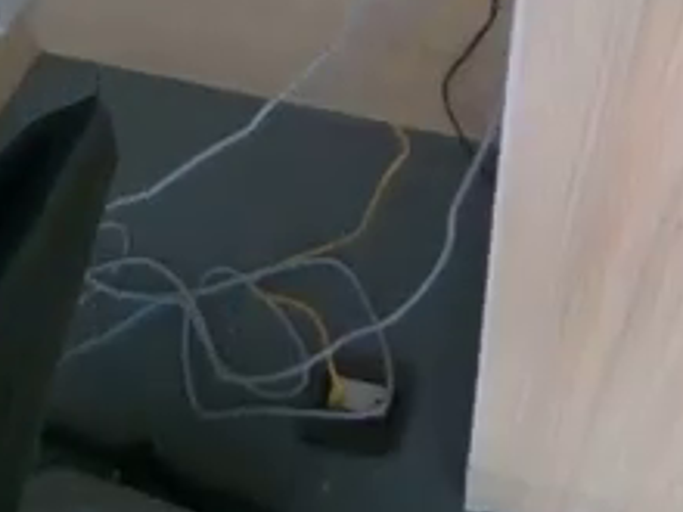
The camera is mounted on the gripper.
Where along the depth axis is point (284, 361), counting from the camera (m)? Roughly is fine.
The camera is 1.2m from point (284, 361).
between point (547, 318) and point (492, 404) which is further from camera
It's point (492, 404).
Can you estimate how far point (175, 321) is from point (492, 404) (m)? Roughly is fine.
They're about 0.6m apart.
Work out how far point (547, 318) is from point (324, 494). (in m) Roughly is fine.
It's about 0.6m.
